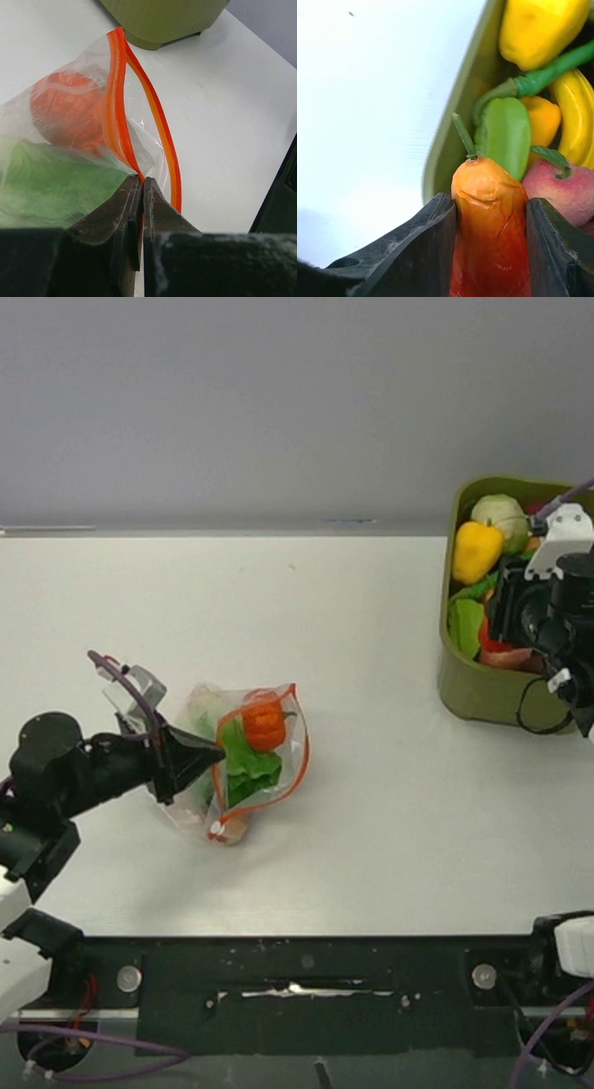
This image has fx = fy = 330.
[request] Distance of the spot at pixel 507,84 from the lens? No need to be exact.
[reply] 293 mm
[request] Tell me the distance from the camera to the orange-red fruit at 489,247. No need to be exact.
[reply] 136 mm
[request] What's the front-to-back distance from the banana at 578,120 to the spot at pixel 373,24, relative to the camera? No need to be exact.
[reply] 201 mm
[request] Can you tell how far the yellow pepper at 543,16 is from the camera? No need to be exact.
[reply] 273 mm
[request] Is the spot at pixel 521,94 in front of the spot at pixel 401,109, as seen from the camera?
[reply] yes
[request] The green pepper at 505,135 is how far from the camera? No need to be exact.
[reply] 281 mm
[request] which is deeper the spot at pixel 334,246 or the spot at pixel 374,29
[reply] the spot at pixel 374,29
